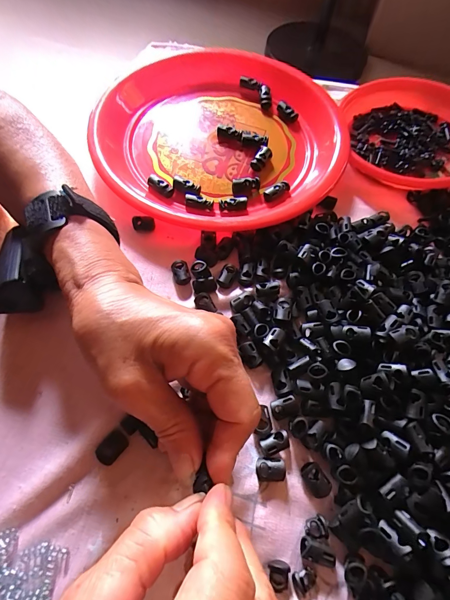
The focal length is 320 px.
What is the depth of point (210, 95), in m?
0.304
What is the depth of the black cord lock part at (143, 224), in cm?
29.6
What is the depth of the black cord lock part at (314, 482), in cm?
21.2
